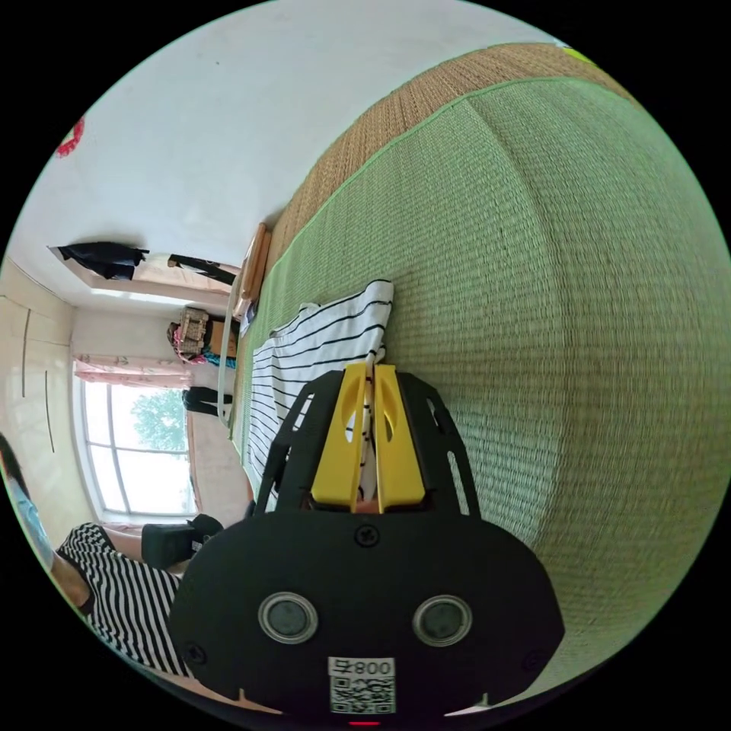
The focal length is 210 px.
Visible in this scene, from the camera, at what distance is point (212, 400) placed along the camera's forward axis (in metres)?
2.80

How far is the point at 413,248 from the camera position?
197 millimetres

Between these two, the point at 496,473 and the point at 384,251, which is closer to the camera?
the point at 496,473

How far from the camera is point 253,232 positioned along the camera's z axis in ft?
2.86

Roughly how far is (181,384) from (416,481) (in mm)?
3694

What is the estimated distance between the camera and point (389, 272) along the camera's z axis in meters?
0.22

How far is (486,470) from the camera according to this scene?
12.5 cm

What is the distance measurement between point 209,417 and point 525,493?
3.90 m

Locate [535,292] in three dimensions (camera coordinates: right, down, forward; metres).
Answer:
(0.108, -0.051, 0.108)

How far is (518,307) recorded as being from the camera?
0.12 meters

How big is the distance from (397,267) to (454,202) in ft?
0.30

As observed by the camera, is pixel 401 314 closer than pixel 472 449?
No

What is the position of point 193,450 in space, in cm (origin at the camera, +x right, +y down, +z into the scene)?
(-287.8, 127.6, 268.4)

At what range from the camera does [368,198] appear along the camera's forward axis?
0.27 meters

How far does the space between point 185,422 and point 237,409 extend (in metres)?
2.88

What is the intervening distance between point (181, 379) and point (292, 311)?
3.30 meters

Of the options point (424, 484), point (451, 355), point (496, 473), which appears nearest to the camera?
point (424, 484)

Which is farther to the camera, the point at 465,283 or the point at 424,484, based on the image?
the point at 465,283

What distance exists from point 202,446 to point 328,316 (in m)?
3.87

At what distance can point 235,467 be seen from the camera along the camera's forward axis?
120.76 inches

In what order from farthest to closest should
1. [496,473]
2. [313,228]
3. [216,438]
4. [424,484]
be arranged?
[216,438]
[313,228]
[496,473]
[424,484]

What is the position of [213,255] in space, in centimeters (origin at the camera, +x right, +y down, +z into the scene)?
(-99.9, -74.9, 103.6)

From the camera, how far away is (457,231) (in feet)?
0.51
